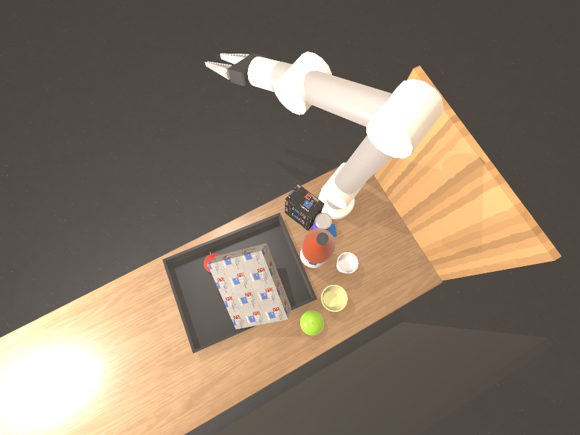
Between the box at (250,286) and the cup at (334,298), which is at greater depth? cup
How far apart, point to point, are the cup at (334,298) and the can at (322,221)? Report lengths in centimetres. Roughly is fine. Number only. 27
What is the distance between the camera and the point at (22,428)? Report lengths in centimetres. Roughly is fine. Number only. 100
